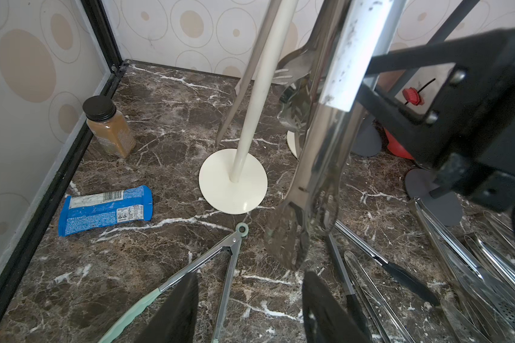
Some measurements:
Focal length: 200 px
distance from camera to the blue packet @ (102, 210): 33cm.
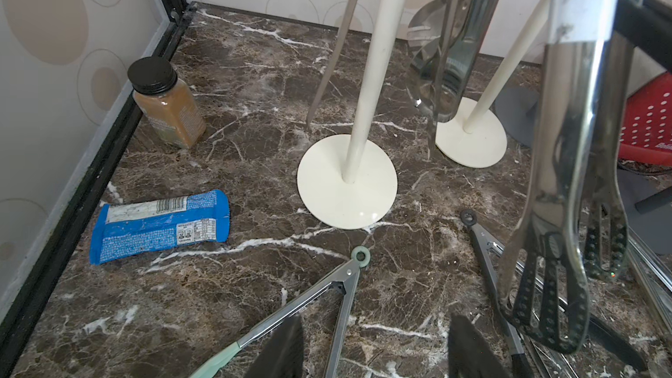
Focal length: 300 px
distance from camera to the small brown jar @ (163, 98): 33cm.
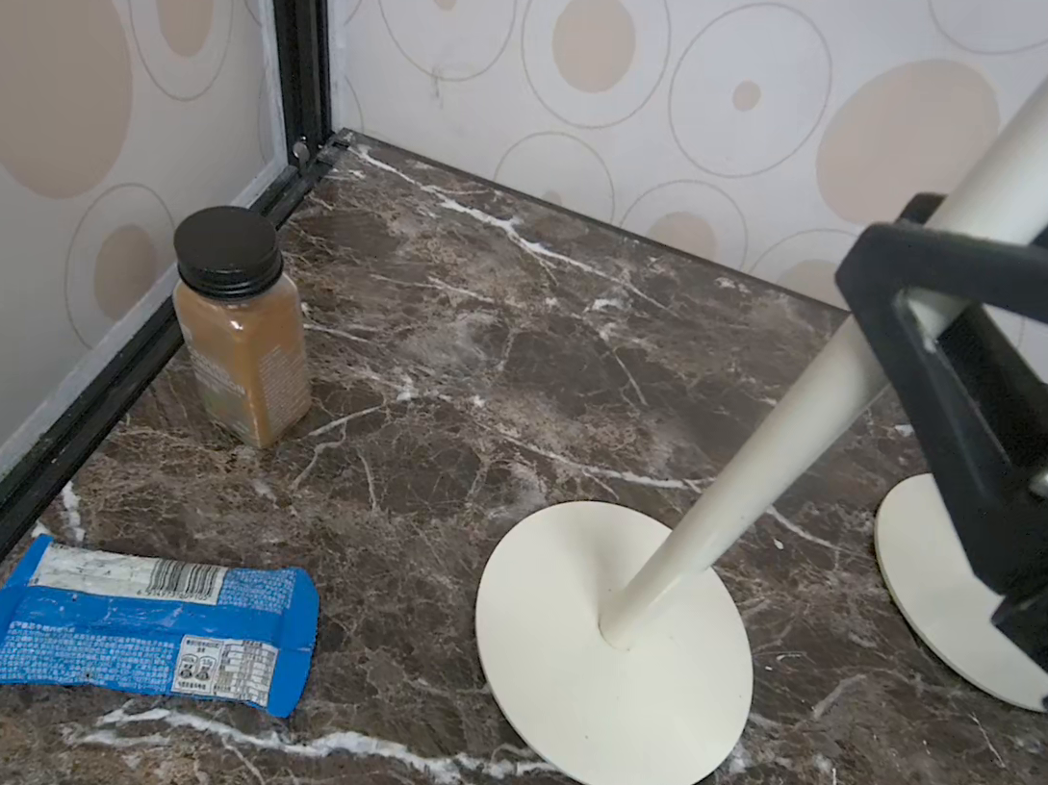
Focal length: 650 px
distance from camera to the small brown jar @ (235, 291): 27cm.
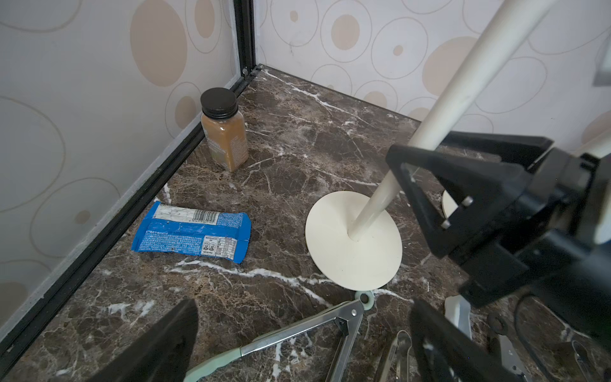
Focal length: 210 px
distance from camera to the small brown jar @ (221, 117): 26cm.
